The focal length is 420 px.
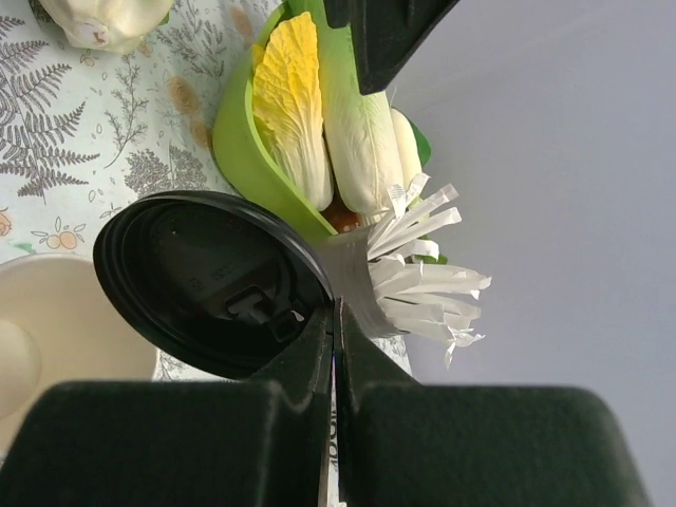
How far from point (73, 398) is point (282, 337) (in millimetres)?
133

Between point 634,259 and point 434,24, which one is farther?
point 634,259

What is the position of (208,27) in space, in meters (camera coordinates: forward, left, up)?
(0.474, 0.150, 0.266)

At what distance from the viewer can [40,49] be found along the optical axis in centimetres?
30.9

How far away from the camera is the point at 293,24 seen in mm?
374

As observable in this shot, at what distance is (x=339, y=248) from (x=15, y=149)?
243 millimetres

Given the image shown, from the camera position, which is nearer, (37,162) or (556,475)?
(556,475)

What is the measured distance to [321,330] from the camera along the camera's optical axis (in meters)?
0.11

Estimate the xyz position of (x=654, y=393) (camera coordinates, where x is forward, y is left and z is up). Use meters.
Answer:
(0.563, -0.434, -0.186)

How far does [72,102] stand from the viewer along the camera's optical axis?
0.32 m

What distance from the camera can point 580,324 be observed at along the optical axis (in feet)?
1.97

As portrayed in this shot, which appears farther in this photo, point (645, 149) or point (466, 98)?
point (466, 98)

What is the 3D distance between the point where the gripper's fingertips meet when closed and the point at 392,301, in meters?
0.18

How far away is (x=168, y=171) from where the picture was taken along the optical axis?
38.2 cm

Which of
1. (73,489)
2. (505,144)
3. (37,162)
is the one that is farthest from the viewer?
(505,144)

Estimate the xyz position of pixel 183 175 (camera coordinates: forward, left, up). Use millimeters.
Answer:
(396, 148, 79)

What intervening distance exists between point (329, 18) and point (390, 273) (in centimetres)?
17.5

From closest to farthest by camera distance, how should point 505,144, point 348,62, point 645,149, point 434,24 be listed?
point 434,24 < point 348,62 < point 645,149 < point 505,144

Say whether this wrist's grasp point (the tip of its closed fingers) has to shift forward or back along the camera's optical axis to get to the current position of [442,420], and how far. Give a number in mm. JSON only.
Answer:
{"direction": "back", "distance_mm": 117}

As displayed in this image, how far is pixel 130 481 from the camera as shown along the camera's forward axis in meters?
0.03

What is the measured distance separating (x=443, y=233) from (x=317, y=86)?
1.175ft

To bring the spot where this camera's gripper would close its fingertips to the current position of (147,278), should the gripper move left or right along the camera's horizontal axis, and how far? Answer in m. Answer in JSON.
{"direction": "left", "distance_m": 0.072}

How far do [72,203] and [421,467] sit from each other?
1.130ft

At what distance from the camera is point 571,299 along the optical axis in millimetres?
601

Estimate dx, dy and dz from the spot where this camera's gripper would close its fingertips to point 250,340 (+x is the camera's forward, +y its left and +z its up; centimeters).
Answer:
(1.9, 3.4, -1.4)

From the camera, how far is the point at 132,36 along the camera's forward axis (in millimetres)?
304

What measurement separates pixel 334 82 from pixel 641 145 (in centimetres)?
41.7
